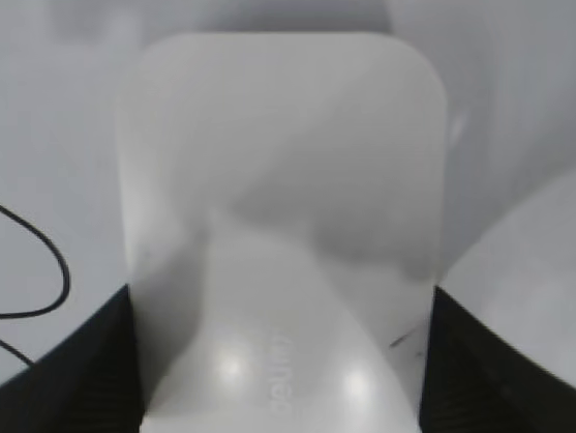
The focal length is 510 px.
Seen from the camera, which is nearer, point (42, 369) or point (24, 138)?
point (42, 369)

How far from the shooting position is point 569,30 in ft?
0.338

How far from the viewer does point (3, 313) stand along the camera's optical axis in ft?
0.437

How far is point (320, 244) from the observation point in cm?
9.7

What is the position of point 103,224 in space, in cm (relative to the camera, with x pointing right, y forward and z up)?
(-4.4, 12.3, -0.2)

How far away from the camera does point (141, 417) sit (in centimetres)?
10.7

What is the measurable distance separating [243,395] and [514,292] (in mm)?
71

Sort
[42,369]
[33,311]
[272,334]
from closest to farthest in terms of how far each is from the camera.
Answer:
[42,369]
[272,334]
[33,311]

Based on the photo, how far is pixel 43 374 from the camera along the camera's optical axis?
3.18 inches

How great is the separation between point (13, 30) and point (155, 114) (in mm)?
41

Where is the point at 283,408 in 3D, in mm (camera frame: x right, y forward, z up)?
(-1, 111, -42)

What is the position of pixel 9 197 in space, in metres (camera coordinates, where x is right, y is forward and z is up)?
(-0.066, 0.120, 0.005)

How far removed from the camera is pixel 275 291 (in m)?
0.100

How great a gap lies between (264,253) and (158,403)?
0.042 meters

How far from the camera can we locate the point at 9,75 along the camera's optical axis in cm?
10.9

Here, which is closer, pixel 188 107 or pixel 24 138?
pixel 188 107

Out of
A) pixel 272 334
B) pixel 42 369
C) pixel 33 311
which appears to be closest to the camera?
pixel 42 369

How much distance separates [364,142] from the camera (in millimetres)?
92

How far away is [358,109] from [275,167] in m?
0.018

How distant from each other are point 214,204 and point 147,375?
0.040 meters

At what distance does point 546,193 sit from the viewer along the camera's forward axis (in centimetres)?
11.7

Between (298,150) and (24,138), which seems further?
(24,138)

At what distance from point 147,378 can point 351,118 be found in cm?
6.7
